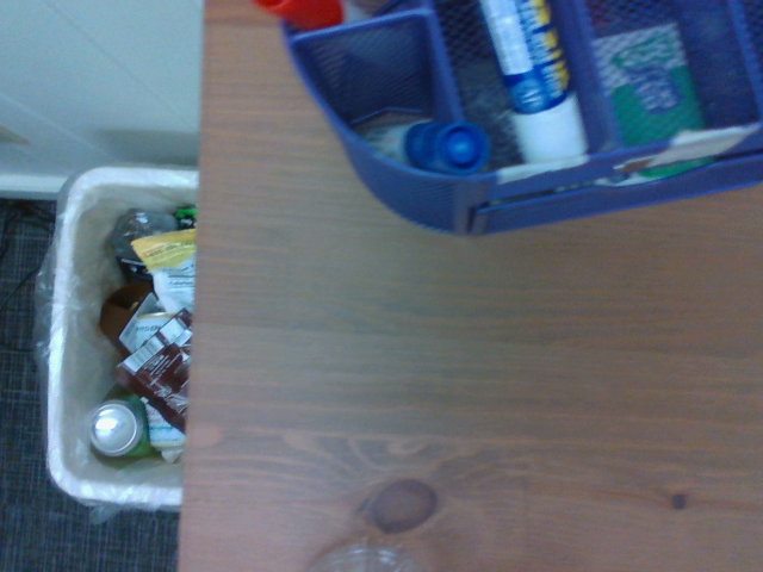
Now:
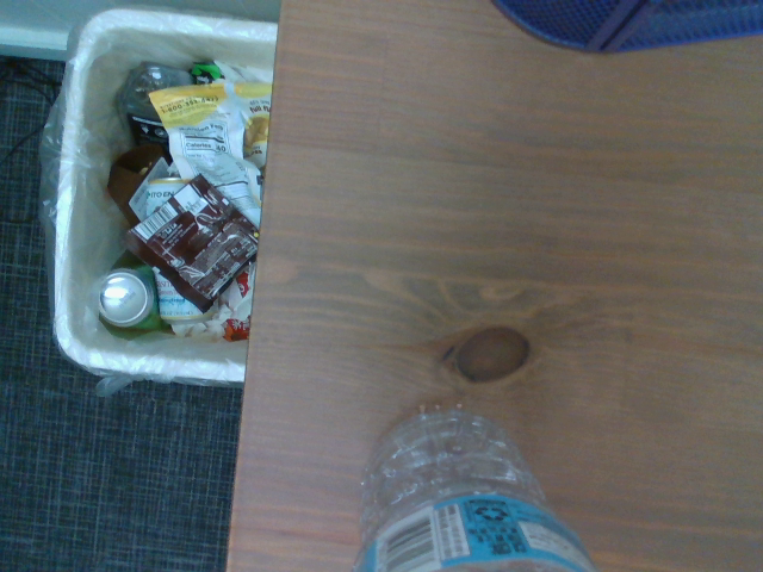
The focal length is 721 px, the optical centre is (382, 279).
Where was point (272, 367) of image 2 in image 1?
[202, 527]
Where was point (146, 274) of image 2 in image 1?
[135, 404]
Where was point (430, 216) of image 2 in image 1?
[338, 381]
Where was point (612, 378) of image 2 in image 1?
[511, 522]
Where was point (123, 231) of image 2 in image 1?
[114, 364]
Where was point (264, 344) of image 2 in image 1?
[195, 504]
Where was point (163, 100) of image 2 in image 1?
[146, 247]
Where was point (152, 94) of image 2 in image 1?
[135, 242]
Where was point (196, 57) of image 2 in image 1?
[178, 203]
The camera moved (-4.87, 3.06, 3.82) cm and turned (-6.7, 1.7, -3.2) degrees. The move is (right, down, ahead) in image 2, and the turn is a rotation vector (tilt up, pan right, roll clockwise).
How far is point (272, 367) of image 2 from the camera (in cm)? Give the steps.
Same point in image 1: (202, 527)
Lens distortion: small
Without the rotation = (202, 527) rotated by (6.7, -1.7, 3.2) degrees = (174, 427)
Parallax in x = 174 - 272 = -98 px
Pixels from centre = 174 - 382 = -208 px
Depth = (focal length * move right - pixels from centre * move ahead) / parallax = (721 * (-4.87) - (-208) * 3.82) / (-98) = (-3511.27 - (-794.56)) / (-98) = -2716.71 / (-98) = 27.7 cm
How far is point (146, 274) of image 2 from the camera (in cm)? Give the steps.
Same point in image 1: (135, 404)
Lens distortion: small
Without the rotation = (135, 404) rotated by (6.7, -1.7, 3.2) degrees = (110, 305)
Parallax in x = 110 - 146 = -36 px
Pixels from centre = 110 - 382 = -272 px
Depth = (focal length * move right - pixels from centre * move ahead) / parallax = (721 * (-4.87) - (-272) * 3.82) / (-36) = (-3511.27 - (-1039.04)) / (-36) = -2472.23 / (-36) = 68.7 cm
